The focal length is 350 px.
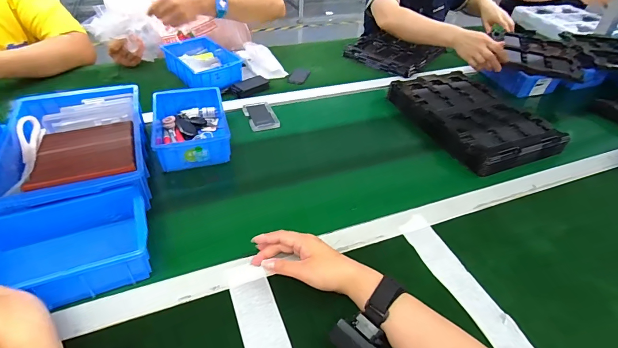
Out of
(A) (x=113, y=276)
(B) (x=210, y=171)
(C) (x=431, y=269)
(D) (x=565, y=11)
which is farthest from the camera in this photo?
(D) (x=565, y=11)

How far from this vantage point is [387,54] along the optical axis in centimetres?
113.2

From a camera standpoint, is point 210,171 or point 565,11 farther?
point 565,11

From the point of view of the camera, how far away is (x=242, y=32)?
1.176 meters

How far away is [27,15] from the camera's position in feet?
2.974

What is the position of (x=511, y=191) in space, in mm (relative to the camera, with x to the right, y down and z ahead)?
(375, 33, 648)

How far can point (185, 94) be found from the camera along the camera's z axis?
2.485ft

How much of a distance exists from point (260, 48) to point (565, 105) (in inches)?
36.33

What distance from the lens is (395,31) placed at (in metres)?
1.110

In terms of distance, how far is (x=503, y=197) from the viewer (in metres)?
0.641

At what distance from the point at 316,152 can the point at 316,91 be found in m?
0.230

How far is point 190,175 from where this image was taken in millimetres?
662

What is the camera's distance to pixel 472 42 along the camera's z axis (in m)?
0.968

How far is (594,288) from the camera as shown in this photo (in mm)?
511

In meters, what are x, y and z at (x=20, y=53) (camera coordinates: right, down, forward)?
(-0.673, -0.280, 0.815)

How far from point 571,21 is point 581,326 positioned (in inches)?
67.03

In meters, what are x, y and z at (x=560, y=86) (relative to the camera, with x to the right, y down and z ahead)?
(0.731, -0.255, 1.014)

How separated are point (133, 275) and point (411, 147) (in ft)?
1.874

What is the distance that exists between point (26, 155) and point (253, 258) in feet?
1.425

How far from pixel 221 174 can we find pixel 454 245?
1.451 ft

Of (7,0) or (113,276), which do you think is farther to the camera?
(7,0)

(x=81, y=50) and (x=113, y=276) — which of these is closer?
(x=113, y=276)

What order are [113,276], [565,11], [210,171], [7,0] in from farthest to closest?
[565,11]
[7,0]
[210,171]
[113,276]
